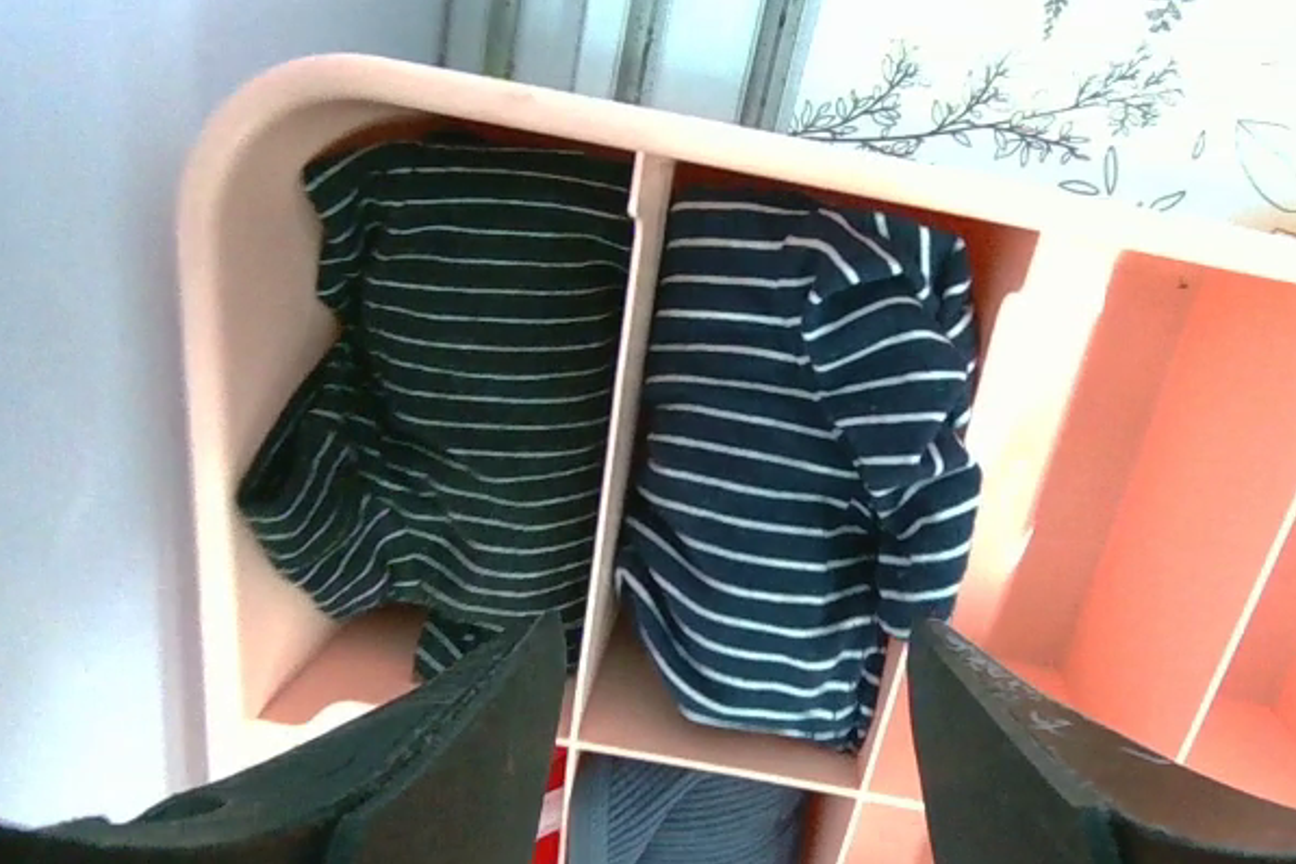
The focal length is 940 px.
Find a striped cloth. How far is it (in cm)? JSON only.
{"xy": [795, 545], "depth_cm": 17.3}
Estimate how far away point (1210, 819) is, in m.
0.071
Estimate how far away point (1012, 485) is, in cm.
22.8
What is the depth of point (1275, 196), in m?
0.201
